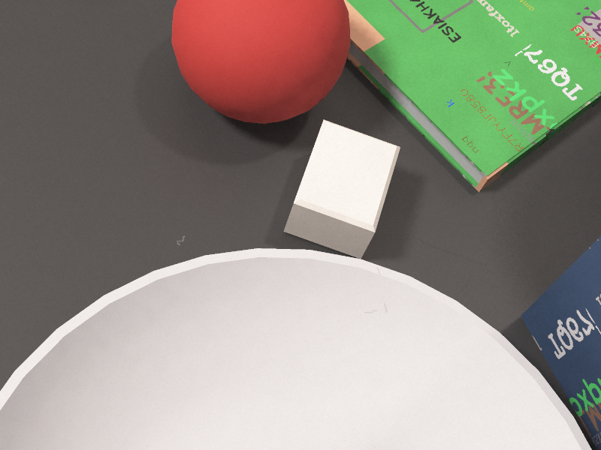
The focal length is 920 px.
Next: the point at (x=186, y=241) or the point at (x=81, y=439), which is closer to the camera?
Between the point at (x=186, y=241) and the point at (x=81, y=439), the one closer to the camera is the point at (x=81, y=439).
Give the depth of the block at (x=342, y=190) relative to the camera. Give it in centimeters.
Judging by eye, the block at (x=342, y=190) is 30.6 centimeters from the camera.
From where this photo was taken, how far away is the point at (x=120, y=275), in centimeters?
The distance between the lens and the point at (x=120, y=275) is 30.2 centimeters.
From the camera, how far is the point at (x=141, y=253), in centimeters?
The distance from the camera to the point at (x=141, y=253) is 30.7 centimeters.
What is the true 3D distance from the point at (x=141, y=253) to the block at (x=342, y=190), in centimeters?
distance from the point at (x=141, y=253) to the block at (x=342, y=190) is roughly 7.0 centimeters
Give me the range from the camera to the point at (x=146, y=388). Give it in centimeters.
The camera is separated from the point at (x=146, y=388) by 27.3 centimeters.
